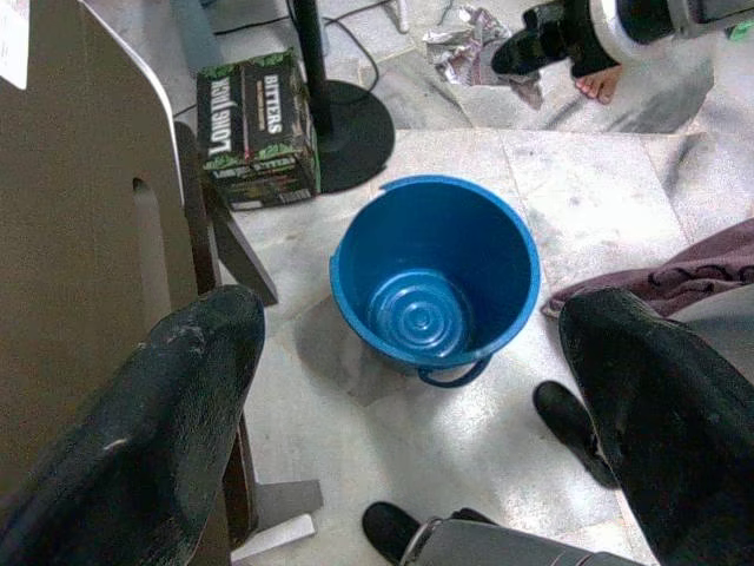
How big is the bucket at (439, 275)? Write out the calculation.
Actual size ≈ 26.3 cm
Opposite edges: (355, 219), (520, 329)
Size in pixels = √((520 − 355)² + (329 − 219)²) = 198 px
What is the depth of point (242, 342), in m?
0.088
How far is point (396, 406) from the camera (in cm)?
77.2
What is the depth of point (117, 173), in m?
0.248
